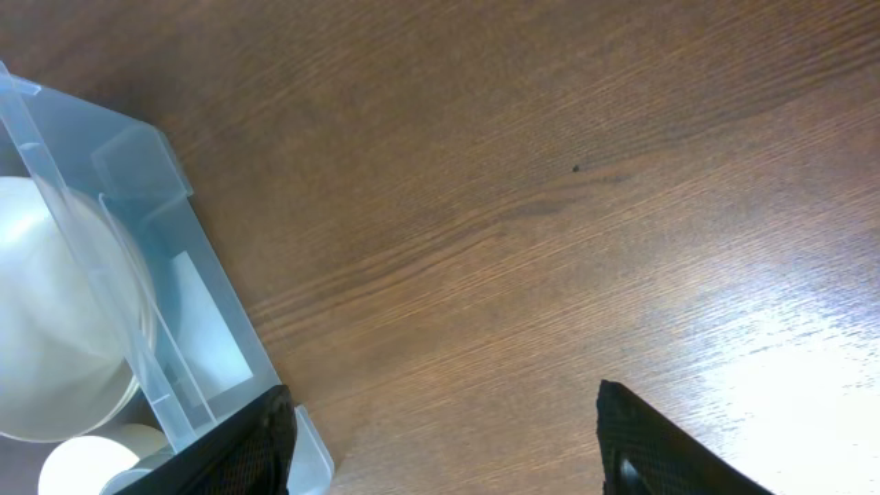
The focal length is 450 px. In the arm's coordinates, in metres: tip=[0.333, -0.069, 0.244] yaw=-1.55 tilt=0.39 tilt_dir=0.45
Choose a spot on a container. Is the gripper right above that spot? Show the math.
Container: at (96, 156)
Spot straight below the gripper: (493, 269)
Gap right in the picture ~ -0.278 m
Gap up in the picture ~ 0.082 m
Picture right, in the arm's axes = (cos(yaw), sin(yaw)) = (cos(-1.55), sin(-1.55)) = (0.021, -1.000)
Picture up, in the arm's axes = (-sin(yaw), cos(yaw)) = (1.000, 0.021)
Move = gap right * picture right + gap up * picture up = -0.278 * (0.021, -1.000) + 0.082 * (1.000, 0.021) = (0.076, 0.280) m
Goal = tip + move = (0.333, -0.069) + (0.076, 0.280) = (0.409, 0.211) m
Distance to move = sqrt(0.076**2 + 0.280**2) = 0.290 m
Lined up (within 0.02 m)? 0.290 >= 0.02, so no
